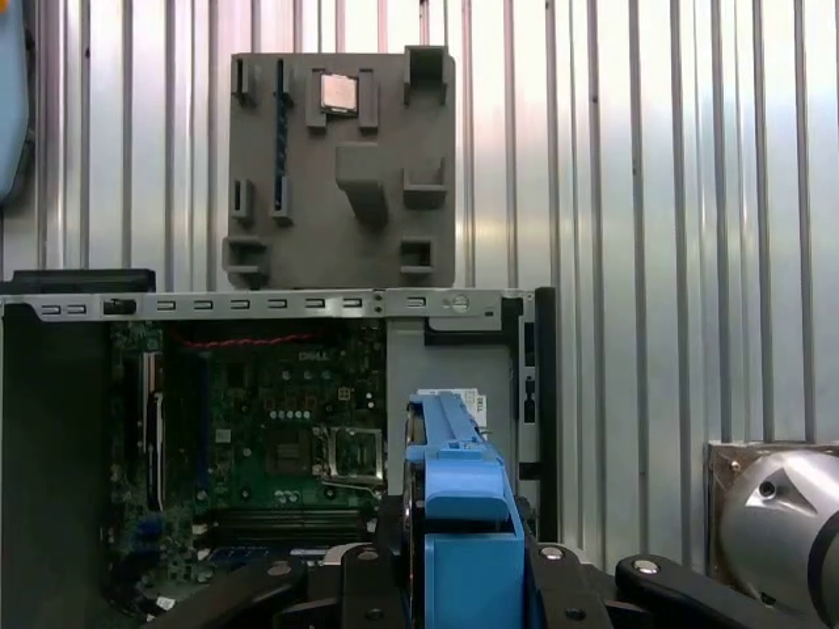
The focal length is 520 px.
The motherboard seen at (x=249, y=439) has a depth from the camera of 18.1 inches.
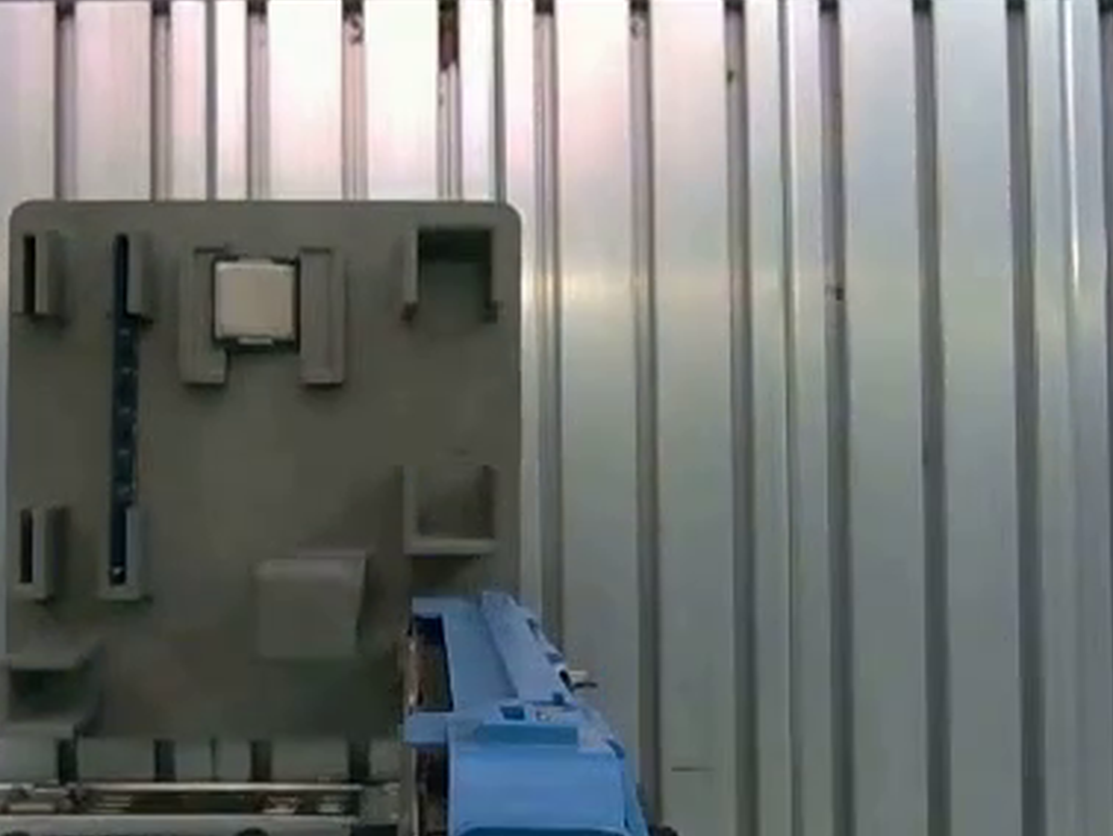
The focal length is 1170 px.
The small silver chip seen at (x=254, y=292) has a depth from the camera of 18.3 inches.
